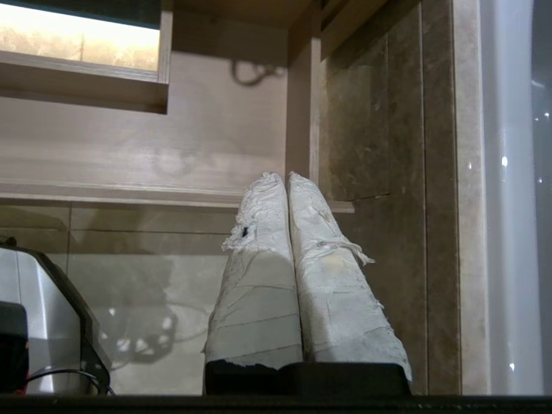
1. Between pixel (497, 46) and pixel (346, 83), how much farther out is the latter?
0.262 m
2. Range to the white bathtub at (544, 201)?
0.542 m
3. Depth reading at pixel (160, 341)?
0.917 m
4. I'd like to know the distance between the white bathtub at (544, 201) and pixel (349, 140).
0.361 m
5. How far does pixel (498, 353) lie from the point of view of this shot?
0.509 m
